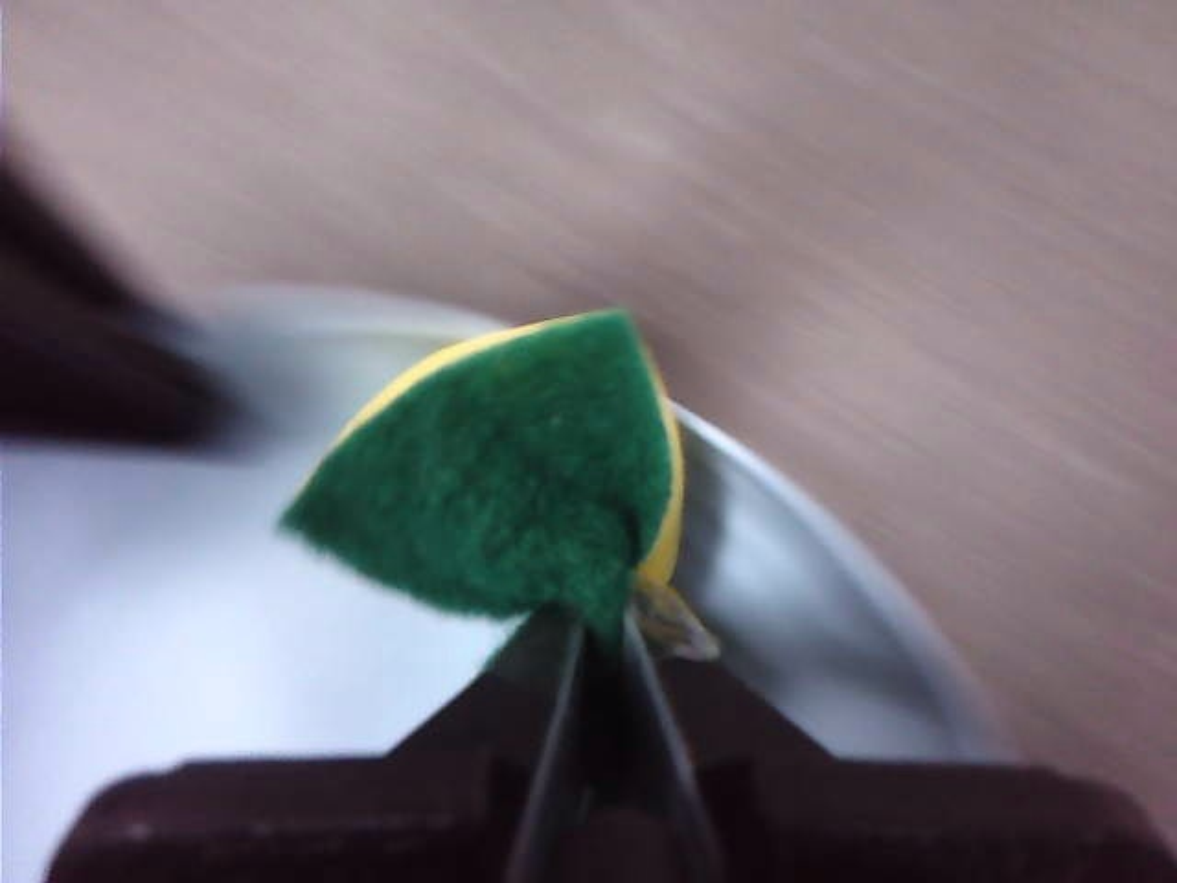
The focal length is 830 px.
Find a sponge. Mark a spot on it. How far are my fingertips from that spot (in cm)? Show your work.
Where the fingertips would meet: at (602, 599), depth ~ 13.4 cm
Sponge: at (504, 482), depth ~ 13.8 cm
Ahead = object depth - fingertip depth = 13.8 - 13.4 = 0.4 cm
Right of the fingertips ~ -1.6 cm
Down from the fingertips ~ -1.9 cm
Total distance = sqrt(ahead**2 + right**2 + down**2) = sqrt(0.4**2 + (-1.6)**2 + (-1.9)**2) = 2.5 cm
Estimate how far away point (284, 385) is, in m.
0.212
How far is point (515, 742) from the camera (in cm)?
8.2
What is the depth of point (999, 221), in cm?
38.0
